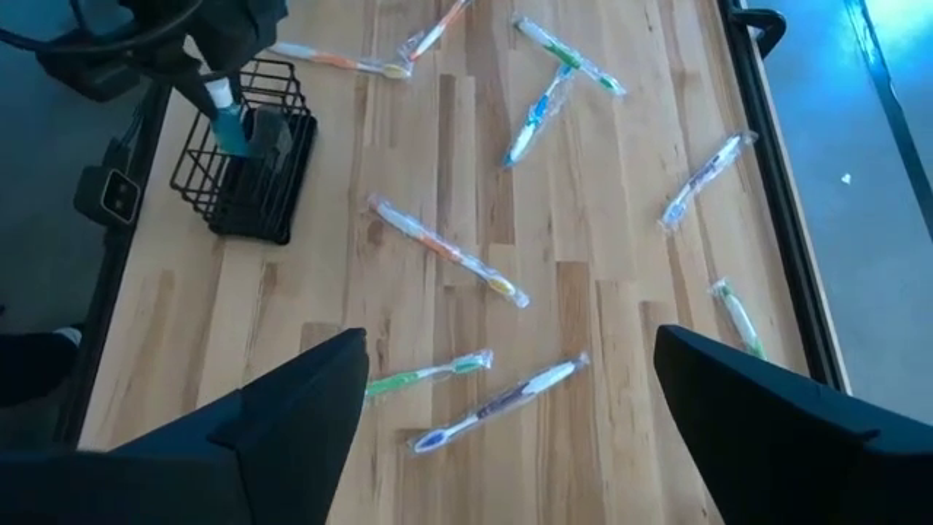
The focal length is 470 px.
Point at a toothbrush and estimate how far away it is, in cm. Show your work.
Location: (513, 398)
Opposite edges: (412, 451), (587, 358)
Apparent size = √((587 - 412)² + (451 - 358)²) = 198 px
Physical size ≈ 19.7 cm
Distance = focal length × physical size / apparent size = 470 × 19.7 / 198 = 46.8 cm
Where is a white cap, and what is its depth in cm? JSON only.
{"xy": [219, 86], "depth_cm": 38.8}
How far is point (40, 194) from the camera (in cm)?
136.0
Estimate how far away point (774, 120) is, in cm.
60.7
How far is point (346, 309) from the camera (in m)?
0.486
